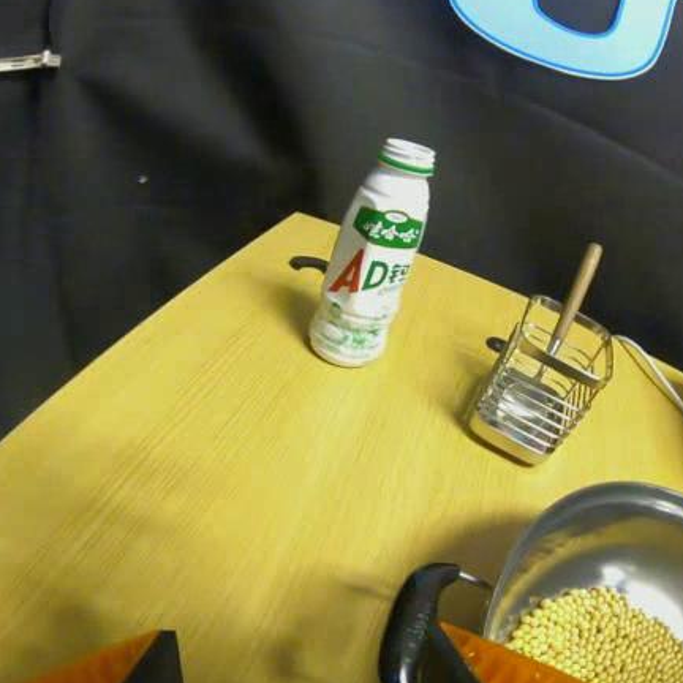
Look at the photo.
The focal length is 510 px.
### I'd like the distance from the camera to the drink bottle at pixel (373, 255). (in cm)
approx. 32.8 cm

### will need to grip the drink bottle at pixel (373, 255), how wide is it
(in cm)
approx. 5.4 cm

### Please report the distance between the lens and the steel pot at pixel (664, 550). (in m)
approx. 0.281 m

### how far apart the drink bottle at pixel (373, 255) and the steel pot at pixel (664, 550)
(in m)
approx. 0.310 m

